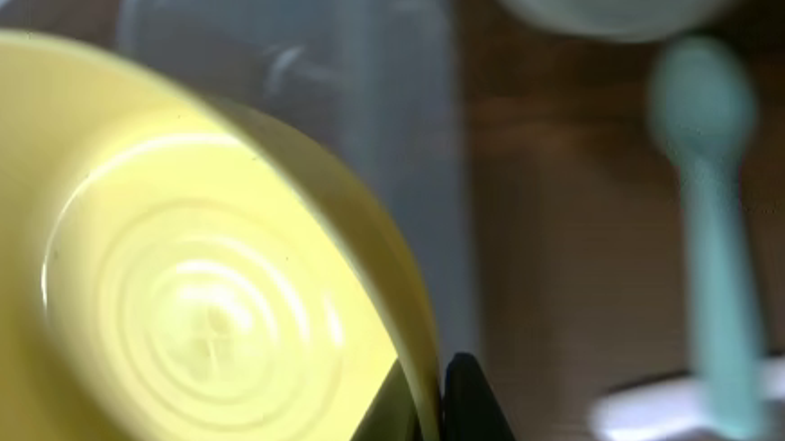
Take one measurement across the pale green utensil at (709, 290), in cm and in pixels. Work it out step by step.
Real span ~ 16.0 cm
Edge pixels: (699, 38), (716, 430)
Span in pixels = sqrt((716 - 699)**2 + (430 - 38)**2) = 392 px
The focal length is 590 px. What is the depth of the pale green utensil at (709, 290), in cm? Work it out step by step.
Distance = focal length * real span / span in pixels = 590 * 16.0 / 392 = 24.1 cm
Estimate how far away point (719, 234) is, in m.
0.24
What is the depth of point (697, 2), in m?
0.25
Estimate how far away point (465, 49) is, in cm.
31.9
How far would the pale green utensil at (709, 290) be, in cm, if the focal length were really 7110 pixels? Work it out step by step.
Distance = focal length * real span / span in pixels = 7110 * 16.0 / 392 = 290.2 cm
